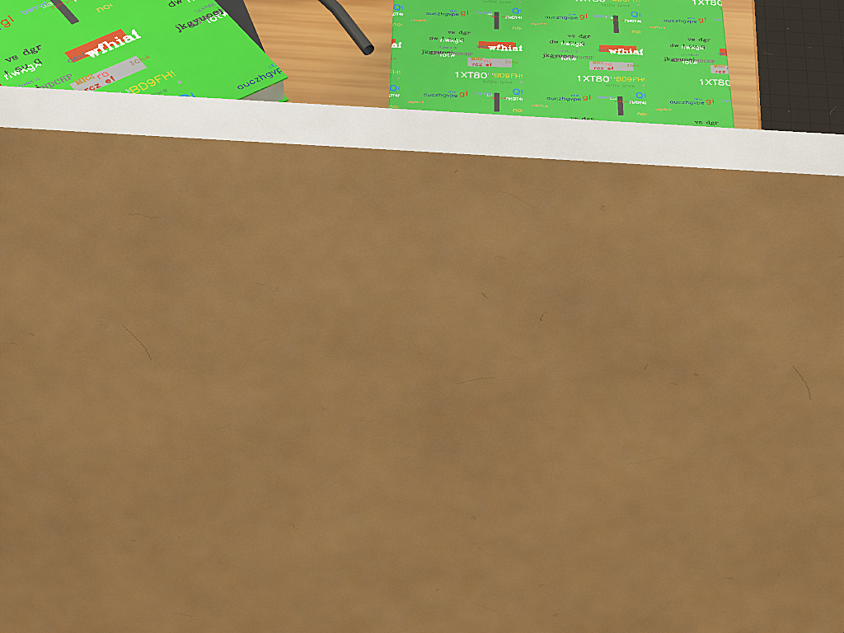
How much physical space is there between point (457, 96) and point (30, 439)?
0.385 m

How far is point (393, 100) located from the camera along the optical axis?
3.880ft

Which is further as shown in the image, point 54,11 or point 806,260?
point 54,11

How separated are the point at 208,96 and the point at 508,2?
7.51 inches

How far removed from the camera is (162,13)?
118.7 centimetres

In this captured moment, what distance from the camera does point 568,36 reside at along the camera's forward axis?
4.000ft

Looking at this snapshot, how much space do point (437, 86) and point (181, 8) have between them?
0.463ft

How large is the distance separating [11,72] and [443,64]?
0.747ft

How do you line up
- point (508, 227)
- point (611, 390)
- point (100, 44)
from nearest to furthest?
point (508, 227), point (611, 390), point (100, 44)

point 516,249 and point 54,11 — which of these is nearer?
point 516,249

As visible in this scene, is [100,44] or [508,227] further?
[100,44]

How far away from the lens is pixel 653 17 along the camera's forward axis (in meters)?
1.231

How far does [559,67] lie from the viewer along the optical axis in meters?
1.202

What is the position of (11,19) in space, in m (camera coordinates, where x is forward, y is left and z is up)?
(1.182, 0.215, 0.156)

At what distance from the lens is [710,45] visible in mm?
1217

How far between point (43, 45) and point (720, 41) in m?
0.362

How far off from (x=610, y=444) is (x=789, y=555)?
0.101 m

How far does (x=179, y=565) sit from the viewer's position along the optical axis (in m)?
0.940

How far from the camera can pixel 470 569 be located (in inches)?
36.58

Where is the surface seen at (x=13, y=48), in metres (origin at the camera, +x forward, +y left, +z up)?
(1.167, 0.212, 0.139)

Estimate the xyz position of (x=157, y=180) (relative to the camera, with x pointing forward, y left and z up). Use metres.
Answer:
(0.770, 0.090, 0.047)

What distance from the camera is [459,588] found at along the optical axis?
939 mm

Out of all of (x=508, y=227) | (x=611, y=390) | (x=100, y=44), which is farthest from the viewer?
(x=100, y=44)
